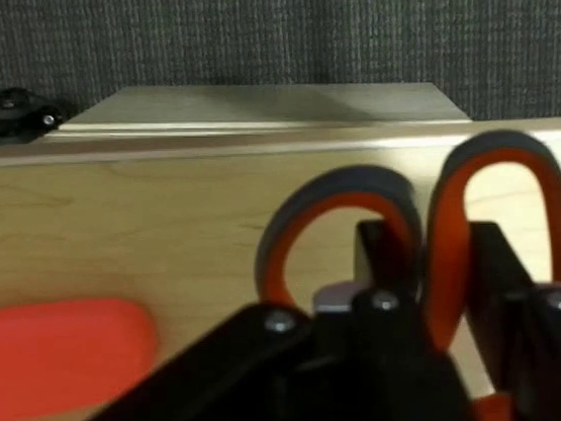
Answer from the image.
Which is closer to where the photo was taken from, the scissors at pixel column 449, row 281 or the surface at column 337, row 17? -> scissors at pixel column 449, row 281
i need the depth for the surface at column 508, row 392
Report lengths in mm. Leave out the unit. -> 140
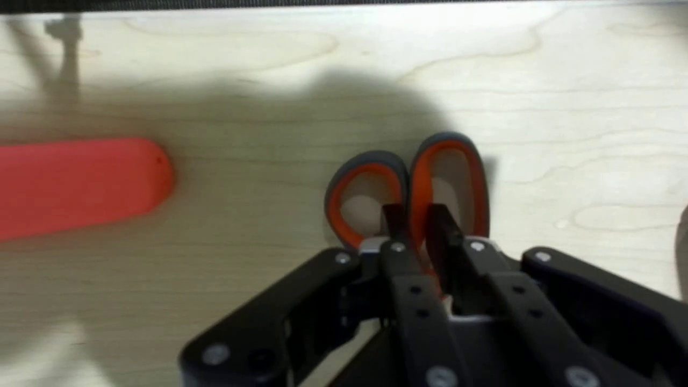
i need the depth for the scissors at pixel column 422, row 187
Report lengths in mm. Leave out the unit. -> 169
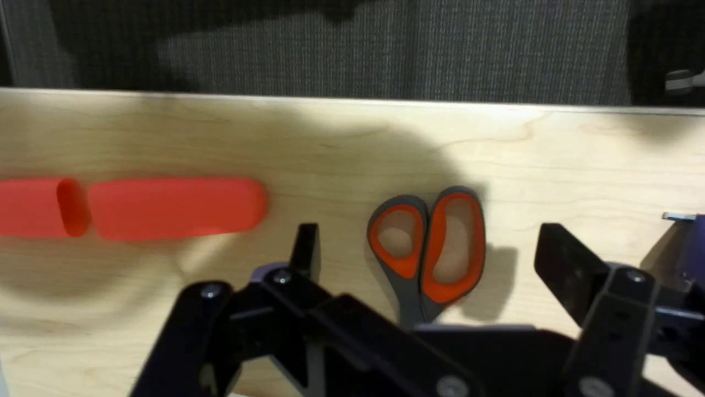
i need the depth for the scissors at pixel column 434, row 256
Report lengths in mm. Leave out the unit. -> 258
